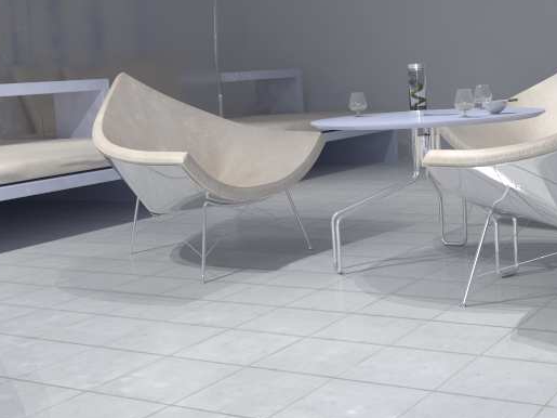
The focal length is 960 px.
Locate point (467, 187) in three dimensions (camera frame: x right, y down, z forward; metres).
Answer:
(0.54, -0.06, 2.70)

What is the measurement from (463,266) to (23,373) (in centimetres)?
158

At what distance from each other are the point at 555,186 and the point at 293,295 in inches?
38.6

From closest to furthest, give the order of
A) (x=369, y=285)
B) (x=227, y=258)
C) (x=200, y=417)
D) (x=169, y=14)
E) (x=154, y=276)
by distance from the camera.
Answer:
(x=200, y=417) < (x=369, y=285) < (x=154, y=276) < (x=227, y=258) < (x=169, y=14)

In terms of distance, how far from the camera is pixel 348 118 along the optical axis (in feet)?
11.5

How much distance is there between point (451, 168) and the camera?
2637mm

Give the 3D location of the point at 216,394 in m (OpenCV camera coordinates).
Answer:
(-0.14, 0.42, 2.20)

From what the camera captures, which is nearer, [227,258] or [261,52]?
[227,258]

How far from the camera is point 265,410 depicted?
2071 mm

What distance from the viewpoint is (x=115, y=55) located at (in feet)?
19.1

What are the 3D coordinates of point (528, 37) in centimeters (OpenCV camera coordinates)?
(185, -127, 700)

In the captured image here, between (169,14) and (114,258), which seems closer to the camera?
(114,258)

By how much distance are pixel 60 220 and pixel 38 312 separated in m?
2.17

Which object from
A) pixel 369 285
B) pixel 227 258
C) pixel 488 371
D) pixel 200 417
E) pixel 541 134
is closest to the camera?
pixel 200 417

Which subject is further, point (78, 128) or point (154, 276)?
point (78, 128)

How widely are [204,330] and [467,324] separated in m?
0.74

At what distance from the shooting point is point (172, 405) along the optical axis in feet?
7.05

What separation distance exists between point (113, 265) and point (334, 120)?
109 cm

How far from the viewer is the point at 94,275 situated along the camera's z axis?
144 inches

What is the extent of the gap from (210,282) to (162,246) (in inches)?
33.3

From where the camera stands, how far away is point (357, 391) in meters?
2.15

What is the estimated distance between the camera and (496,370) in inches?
87.5

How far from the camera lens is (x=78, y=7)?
595 cm
